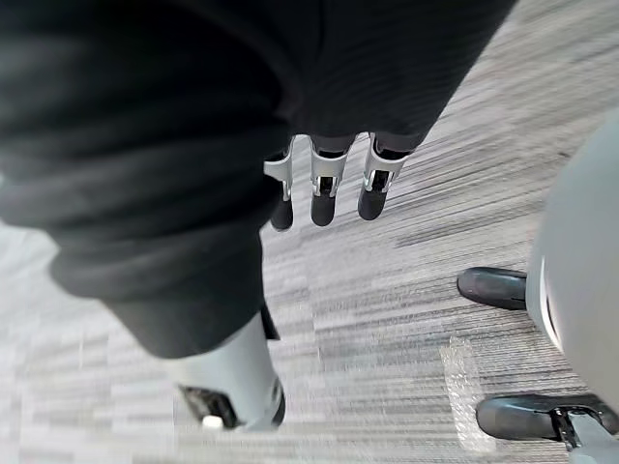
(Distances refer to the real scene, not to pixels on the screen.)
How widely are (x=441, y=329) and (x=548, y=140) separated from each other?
383mm

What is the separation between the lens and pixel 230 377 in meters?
0.08

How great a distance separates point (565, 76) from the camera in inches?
20.06

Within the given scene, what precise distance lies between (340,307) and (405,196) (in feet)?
0.90

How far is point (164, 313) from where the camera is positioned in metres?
0.06

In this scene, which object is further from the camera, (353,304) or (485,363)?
(353,304)

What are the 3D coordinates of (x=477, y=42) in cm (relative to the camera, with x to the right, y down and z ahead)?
(3.7, -4.3, 6.2)

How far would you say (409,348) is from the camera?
1.866 ft

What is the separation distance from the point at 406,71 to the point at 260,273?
58mm

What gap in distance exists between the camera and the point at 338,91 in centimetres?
6.7

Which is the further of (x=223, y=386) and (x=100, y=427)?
(x=100, y=427)

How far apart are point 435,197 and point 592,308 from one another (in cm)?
45.3

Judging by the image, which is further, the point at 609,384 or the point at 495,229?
the point at 495,229

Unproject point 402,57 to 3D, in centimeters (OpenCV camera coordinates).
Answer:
(2.1, -3.9, 6.1)

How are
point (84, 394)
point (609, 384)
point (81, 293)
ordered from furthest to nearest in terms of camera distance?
point (84, 394)
point (609, 384)
point (81, 293)

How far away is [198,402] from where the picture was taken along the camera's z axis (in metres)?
0.09

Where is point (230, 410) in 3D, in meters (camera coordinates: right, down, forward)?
(-0.021, 0.050, 0.088)

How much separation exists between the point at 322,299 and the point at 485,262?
32.9 centimetres

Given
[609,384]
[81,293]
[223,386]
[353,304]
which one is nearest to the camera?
[81,293]

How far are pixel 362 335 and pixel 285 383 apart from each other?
0.22 metres

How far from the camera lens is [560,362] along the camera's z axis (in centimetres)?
46.5

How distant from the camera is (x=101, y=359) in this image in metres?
1.05

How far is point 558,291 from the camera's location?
0.18 m
